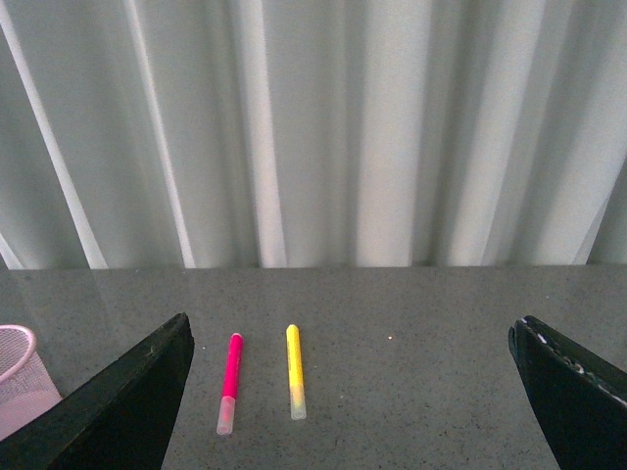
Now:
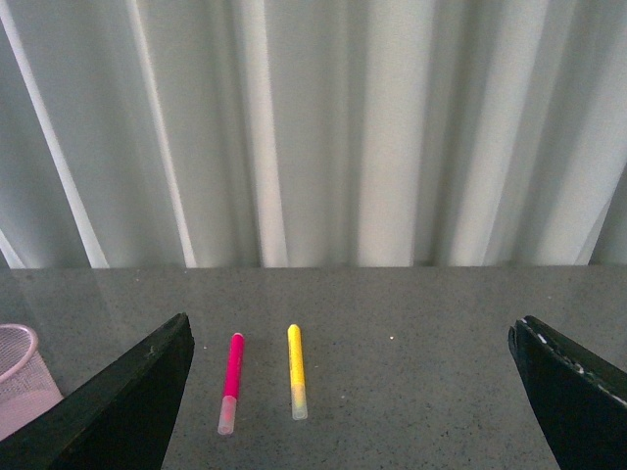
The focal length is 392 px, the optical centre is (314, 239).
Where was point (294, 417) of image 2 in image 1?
[293, 417]
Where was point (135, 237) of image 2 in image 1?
[134, 238]
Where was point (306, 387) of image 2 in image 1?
[304, 387]
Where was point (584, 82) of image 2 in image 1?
[581, 82]
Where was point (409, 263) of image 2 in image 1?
[408, 263]
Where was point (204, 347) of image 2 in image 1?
[202, 347]
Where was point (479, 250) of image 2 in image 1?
[477, 249]
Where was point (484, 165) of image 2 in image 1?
[482, 165]
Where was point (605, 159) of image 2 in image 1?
[603, 158]
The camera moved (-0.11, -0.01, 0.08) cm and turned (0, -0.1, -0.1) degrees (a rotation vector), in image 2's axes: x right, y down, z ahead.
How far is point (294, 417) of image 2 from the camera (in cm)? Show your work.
Same point in image 1: (293, 417)
Lens distortion: small
Corrected for the turn = (293, 417) rotated by (0, 0.1, 0.1) degrees = (293, 417)
Shift in x = 293 − 294 = -1 px, too small to triangulate
Estimated depth ≈ 40.2 cm
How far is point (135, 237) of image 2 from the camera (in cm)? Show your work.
Same point in image 1: (134, 238)
Lens distortion: small
Corrected for the turn = (134, 238) rotated by (0, 0.1, 0.1) degrees = (135, 238)
Shift in y = 238 − 237 = 1 px, too small to triangulate
Estimated depth ≈ 66.9 cm
